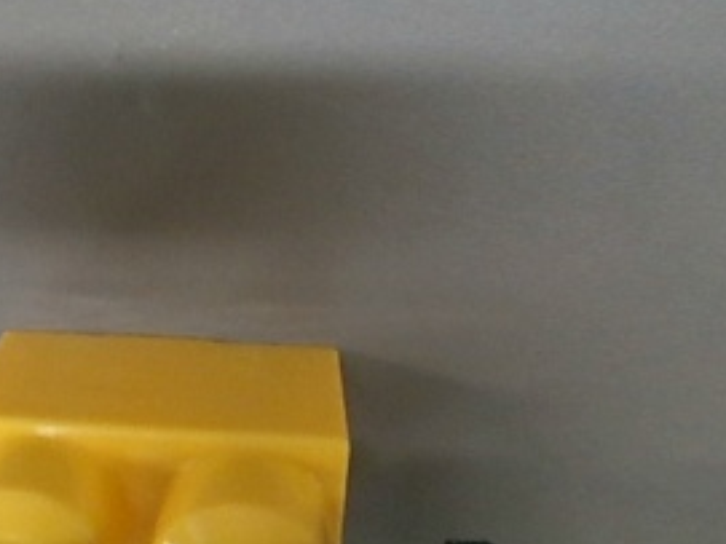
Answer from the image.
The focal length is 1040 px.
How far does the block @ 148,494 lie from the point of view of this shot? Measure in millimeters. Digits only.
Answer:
155
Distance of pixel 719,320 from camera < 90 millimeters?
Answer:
no
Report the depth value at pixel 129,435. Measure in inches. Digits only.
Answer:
6.1
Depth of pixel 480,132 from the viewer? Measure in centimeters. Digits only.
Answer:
18.2
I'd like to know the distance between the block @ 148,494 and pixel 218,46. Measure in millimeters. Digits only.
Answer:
74
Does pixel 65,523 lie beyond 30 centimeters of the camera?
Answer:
no
